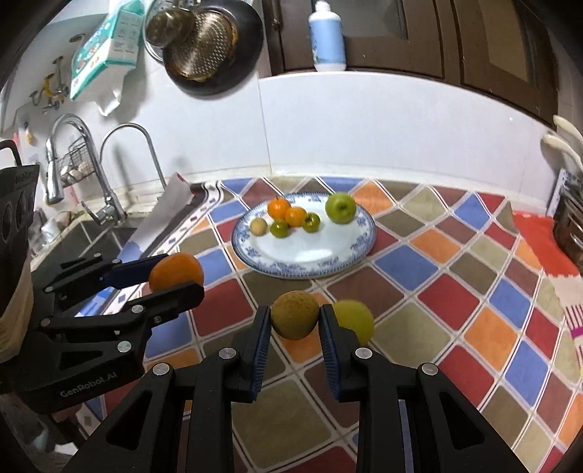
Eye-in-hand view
Operator: If a claw at its widest opening fit the yellow fruit at pixel 296,309 with no room to spare, could it pick up the green apple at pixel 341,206?
Robot: no
Operator: With depth measured from the camera, does `depth(the yellow fruit at pixel 296,309) < depth(the green apple)` hold?
Robot: yes
Operator: If you swept your eyes up from the bottom edge of the picture, which of the green apple or the yellow fruit at pixel 296,309 would you come to first?
Robot: the yellow fruit
